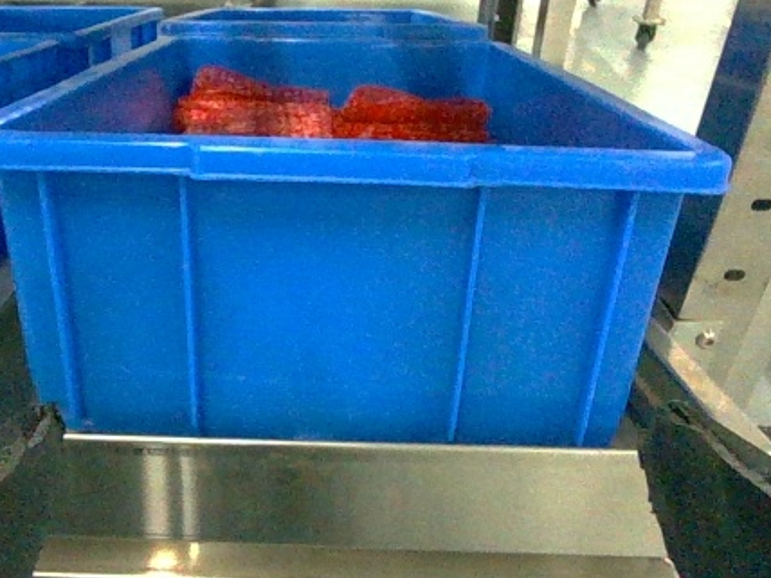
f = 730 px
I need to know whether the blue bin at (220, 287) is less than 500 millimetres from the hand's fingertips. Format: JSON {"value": true}
